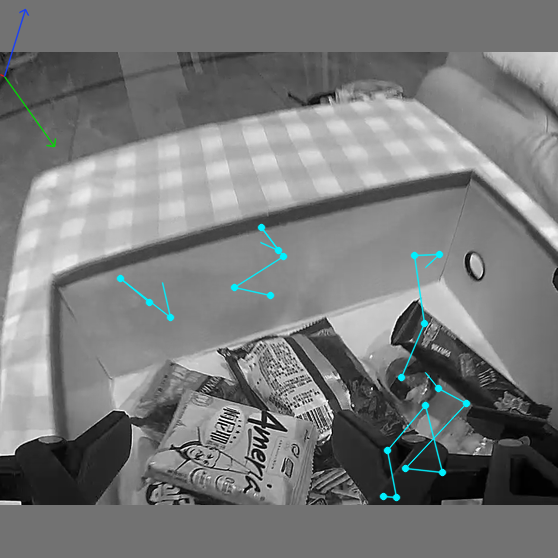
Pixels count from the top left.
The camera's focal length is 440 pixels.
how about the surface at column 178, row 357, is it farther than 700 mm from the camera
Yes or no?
no
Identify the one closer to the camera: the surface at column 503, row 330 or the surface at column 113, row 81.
the surface at column 503, row 330
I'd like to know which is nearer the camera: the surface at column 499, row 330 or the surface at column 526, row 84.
the surface at column 499, row 330
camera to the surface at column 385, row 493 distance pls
76 mm
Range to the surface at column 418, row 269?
339 mm
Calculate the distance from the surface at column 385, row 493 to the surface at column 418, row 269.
282 mm
